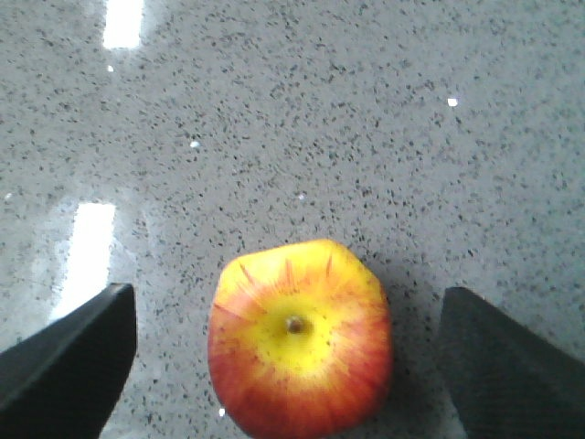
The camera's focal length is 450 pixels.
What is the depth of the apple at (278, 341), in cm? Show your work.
Physical size ≈ 5.9 cm
Opposite edges: (207, 347), (390, 333)
Size in the image = √((390 - 207)² + (347 - 333)²) = 184 px
Depth = focal length · physical size / size in the image = 450 · 5.9 / 184 = 14.4 cm
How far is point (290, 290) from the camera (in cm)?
14.8
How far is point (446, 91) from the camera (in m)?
0.24
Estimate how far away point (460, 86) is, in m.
0.24
